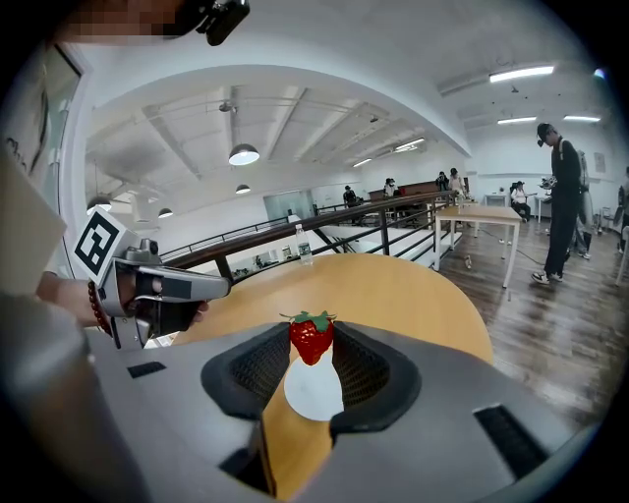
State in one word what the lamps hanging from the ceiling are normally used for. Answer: Lighting
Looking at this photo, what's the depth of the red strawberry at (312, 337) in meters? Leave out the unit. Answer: 0.10
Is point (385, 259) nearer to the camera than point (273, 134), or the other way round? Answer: point (385, 259)
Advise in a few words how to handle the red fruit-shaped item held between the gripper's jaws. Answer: Grip gently to avoid squashing it.
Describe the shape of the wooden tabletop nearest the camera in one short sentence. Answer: The tabletop has a rounded, curved edge.
